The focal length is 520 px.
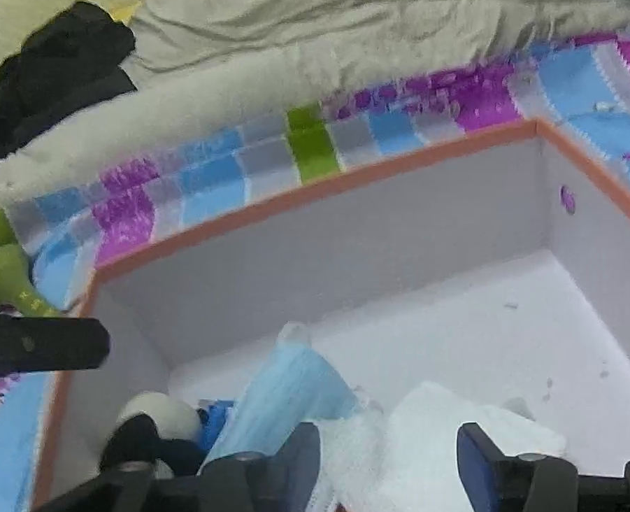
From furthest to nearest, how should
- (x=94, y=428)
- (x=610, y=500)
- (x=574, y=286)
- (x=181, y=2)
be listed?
(x=181, y=2) → (x=574, y=286) → (x=94, y=428) → (x=610, y=500)

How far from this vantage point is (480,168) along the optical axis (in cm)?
34.0

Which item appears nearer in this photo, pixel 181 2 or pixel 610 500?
pixel 610 500

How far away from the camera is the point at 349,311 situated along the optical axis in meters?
0.399

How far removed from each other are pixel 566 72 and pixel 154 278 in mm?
508

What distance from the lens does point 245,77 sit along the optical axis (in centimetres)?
64.7

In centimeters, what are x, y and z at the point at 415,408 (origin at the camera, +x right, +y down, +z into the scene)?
(6.2, 9.5, 31.1)

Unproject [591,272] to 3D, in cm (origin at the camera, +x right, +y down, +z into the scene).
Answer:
(18.3, 0.8, 31.0)

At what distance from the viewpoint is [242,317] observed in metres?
0.396

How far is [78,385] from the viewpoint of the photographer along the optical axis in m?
0.287

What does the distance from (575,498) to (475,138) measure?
11.60 inches

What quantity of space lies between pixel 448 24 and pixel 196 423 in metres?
0.643

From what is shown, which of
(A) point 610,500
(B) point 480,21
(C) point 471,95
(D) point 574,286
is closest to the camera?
(A) point 610,500

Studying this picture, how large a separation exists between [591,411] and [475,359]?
87 millimetres

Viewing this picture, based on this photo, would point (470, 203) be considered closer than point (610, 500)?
No

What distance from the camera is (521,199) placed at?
0.355 meters

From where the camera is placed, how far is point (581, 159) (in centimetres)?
27.9

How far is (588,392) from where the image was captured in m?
0.277

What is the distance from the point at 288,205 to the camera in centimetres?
34.6

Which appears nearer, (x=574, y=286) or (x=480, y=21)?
(x=574, y=286)

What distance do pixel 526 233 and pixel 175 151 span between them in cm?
44.0

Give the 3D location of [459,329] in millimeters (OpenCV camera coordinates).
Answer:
(101, 51, 352)

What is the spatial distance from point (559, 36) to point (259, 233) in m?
0.546
